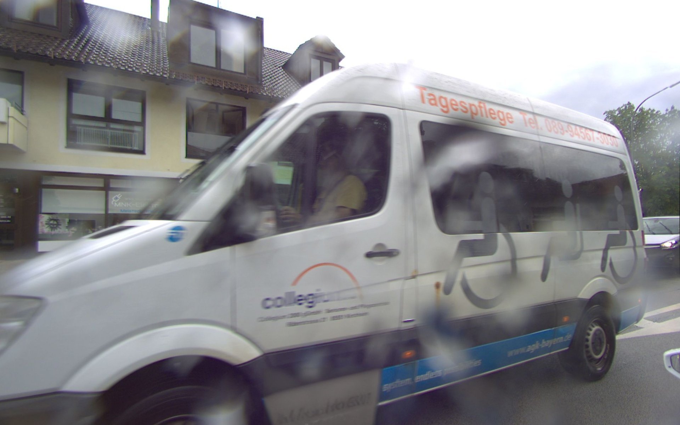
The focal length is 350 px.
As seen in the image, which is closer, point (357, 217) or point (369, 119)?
point (357, 217)

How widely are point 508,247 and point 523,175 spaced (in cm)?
67

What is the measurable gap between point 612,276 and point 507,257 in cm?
163

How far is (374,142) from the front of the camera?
2241 millimetres

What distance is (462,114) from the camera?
8.65ft

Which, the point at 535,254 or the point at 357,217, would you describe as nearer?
the point at 357,217

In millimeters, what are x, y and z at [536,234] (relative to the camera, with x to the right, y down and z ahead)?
(1602, 158, 2887)

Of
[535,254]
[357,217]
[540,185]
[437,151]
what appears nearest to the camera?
[357,217]

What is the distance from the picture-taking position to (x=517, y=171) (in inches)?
121

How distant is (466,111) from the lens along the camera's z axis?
2690mm

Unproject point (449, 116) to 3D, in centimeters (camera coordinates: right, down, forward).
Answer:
(79, -70, 258)

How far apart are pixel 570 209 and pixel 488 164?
3.83 feet

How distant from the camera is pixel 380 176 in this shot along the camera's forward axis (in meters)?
2.19

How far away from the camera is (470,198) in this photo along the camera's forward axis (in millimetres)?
2583

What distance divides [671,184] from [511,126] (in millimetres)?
31315

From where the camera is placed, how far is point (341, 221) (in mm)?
2046

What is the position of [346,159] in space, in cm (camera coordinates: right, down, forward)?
(2, -33, 212)

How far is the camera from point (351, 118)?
118 inches

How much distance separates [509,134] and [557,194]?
2.26ft

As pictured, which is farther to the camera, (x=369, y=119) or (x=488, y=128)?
(x=488, y=128)

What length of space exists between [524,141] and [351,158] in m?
1.65

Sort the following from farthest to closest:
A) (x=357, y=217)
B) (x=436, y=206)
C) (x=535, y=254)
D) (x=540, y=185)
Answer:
1. (x=540, y=185)
2. (x=535, y=254)
3. (x=436, y=206)
4. (x=357, y=217)

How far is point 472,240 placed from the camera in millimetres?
2537
